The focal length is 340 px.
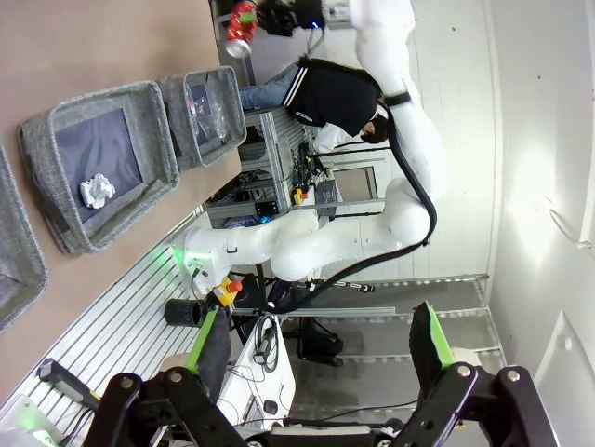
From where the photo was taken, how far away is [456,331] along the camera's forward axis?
11.063 ft

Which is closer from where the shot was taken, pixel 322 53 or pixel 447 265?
pixel 322 53

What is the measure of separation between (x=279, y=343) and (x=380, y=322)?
104.35 inches

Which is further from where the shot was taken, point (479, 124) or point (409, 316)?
point (409, 316)

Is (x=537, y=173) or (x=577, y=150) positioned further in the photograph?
(x=537, y=173)

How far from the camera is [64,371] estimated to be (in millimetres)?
502

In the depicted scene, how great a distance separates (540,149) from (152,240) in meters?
2.80

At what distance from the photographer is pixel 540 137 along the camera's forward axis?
7.049 ft

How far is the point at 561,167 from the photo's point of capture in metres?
1.88

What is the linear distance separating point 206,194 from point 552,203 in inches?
97.92

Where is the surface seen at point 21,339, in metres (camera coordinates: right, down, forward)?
(-0.392, 0.154, 0.338)

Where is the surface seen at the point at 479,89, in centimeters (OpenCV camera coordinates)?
(181.9, -142.6, 289.7)

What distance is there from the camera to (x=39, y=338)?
37.0cm

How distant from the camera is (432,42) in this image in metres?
2.77

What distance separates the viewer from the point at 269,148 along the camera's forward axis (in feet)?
6.51

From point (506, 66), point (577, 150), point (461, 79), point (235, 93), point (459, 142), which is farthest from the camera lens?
point (459, 142)

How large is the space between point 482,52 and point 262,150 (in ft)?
8.18

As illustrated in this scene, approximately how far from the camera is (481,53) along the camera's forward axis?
2.71 metres

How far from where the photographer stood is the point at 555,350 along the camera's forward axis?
6.396 feet

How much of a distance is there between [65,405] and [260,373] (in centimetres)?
80.8

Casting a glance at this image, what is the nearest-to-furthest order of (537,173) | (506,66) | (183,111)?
(183,111), (537,173), (506,66)

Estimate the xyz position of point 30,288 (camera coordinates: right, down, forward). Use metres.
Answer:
(-0.353, 0.076, 0.334)

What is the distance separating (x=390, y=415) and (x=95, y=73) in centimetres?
328.9
